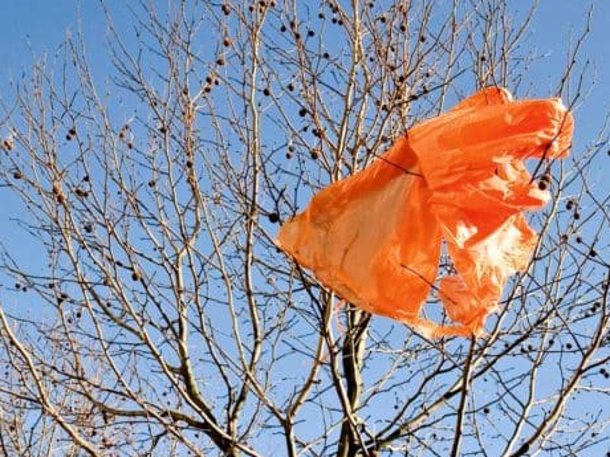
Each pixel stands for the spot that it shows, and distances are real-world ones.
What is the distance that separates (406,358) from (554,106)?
1.99 metres

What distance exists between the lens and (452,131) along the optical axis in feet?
9.91

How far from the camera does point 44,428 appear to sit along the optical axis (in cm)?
597

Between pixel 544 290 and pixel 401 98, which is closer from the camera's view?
pixel 544 290

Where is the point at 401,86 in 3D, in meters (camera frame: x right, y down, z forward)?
(0.47, -0.69, 4.43)

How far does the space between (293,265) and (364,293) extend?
1.23 m

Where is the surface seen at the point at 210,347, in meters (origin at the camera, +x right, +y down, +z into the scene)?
(-0.40, 0.50, 3.82)

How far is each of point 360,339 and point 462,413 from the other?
1716 millimetres

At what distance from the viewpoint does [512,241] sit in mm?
3173

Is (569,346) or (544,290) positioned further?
(569,346)

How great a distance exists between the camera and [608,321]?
9.19ft

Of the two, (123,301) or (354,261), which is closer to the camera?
(354,261)

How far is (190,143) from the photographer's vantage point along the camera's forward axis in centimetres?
441

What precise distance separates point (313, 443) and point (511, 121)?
1696 mm

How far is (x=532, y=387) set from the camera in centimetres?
348

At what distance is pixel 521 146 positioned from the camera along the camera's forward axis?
9.81 feet

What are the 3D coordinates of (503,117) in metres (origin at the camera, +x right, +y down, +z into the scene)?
(0.65, -0.37, 3.01)

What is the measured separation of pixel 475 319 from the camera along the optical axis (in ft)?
9.60

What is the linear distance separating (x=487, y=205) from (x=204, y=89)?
1936 mm

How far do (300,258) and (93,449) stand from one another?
110 cm

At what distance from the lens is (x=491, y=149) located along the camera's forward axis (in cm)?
298
